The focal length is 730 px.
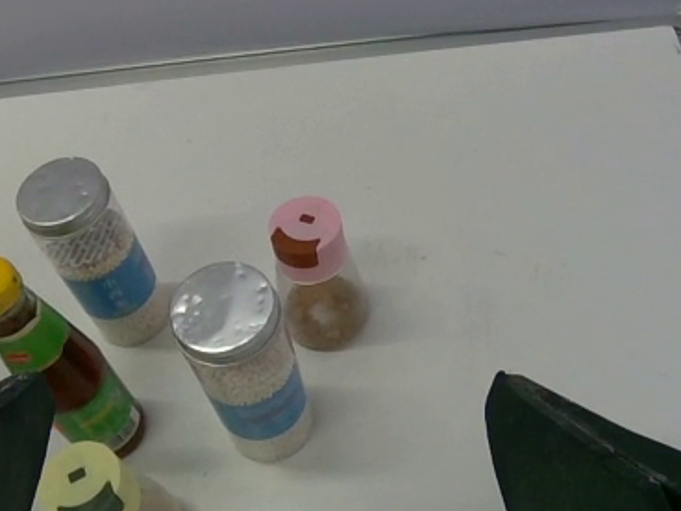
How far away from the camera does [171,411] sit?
502 mm

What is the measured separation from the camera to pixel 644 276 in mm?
531

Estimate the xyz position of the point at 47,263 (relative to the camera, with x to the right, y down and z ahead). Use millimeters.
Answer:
(-248, 7, 596)

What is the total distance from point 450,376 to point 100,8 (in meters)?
0.503

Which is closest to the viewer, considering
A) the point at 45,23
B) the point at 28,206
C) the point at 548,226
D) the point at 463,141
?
the point at 28,206

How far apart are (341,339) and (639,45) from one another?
1.285 feet

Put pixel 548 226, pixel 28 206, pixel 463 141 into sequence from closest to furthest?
pixel 28 206
pixel 548 226
pixel 463 141

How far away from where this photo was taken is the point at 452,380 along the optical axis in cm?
49.7

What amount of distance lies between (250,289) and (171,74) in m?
0.443

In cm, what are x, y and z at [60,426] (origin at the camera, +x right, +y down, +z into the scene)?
(-17.6, 10.8, 43.9)

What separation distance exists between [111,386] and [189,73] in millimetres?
405

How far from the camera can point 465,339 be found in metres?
0.515

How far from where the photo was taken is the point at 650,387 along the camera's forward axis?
1.578 ft

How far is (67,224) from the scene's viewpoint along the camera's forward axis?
427 millimetres

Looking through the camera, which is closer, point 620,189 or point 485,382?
point 485,382

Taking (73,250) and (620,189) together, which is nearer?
(73,250)

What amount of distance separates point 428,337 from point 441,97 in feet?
0.806

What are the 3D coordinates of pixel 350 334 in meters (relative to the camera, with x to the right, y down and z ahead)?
(0.007, 0.056, 0.520)

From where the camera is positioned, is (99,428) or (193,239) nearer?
(99,428)

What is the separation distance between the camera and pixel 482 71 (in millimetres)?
677

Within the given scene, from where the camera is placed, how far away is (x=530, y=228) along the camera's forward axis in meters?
0.566

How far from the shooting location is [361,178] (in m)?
0.614

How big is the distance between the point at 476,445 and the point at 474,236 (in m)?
0.168
